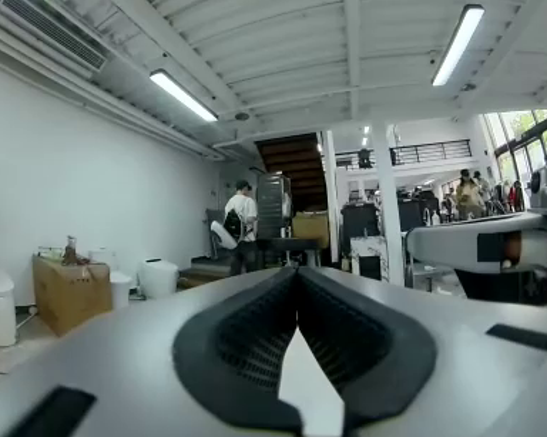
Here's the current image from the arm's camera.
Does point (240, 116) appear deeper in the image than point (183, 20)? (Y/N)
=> Y
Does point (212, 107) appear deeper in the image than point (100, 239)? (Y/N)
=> Y
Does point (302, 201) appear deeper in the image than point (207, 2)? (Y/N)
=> Y
